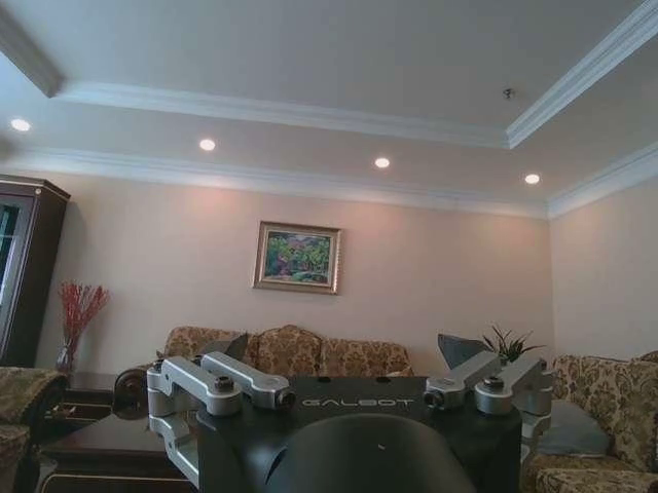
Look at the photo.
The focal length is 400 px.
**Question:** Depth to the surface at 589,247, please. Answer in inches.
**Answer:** 145.1 in.

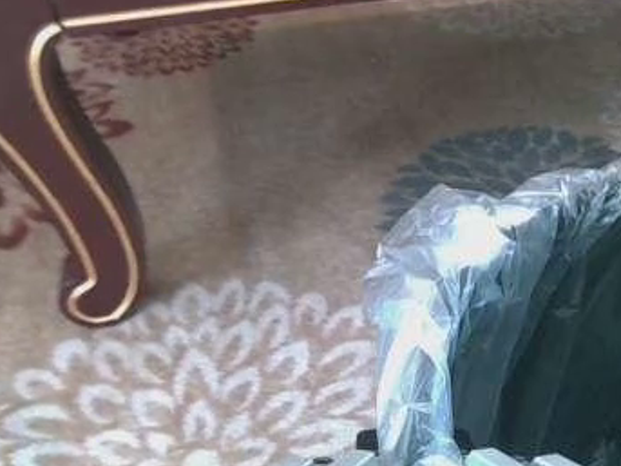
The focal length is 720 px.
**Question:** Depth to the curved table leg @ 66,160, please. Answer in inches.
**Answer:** 25.1 in.

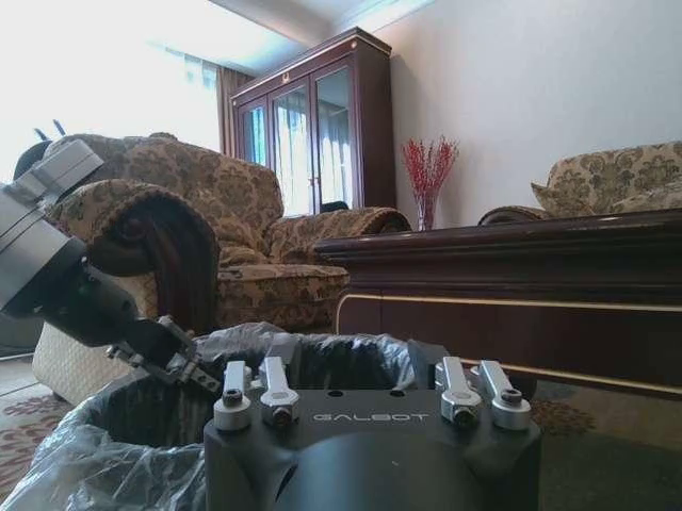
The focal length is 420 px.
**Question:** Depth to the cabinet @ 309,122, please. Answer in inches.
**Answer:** 129.6 in.

